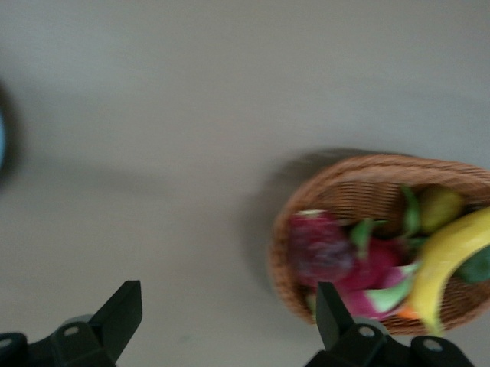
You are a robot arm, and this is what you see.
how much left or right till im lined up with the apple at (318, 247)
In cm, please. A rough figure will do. right by 9 cm
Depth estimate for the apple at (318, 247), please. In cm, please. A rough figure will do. 33 cm
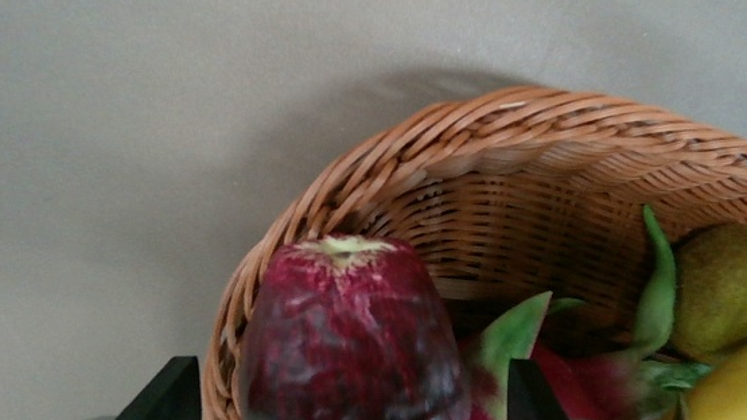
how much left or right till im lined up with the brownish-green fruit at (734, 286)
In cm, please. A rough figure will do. right by 17 cm
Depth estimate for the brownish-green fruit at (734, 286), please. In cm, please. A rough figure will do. 23 cm
